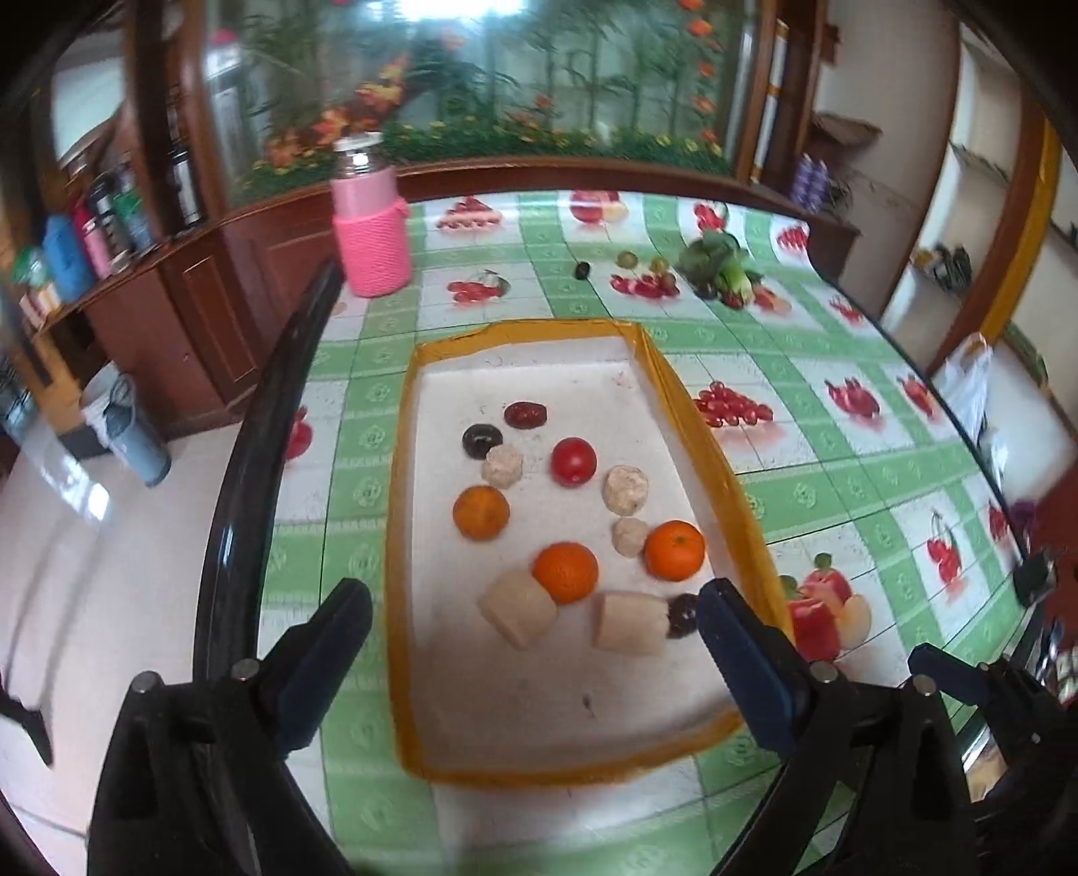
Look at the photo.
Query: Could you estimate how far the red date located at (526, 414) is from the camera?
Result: From the viewpoint of this photo, the red date located at (526, 414) is 29.1 cm away.
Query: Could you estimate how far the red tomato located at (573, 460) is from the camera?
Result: From the viewpoint of this photo, the red tomato located at (573, 460) is 25.3 cm away.
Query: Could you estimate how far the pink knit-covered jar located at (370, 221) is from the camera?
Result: From the viewpoint of this photo, the pink knit-covered jar located at (370, 221) is 34.3 cm away.
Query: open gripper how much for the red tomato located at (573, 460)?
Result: Side to side, the width of the red tomato located at (573, 460) is about 3.0 cm.
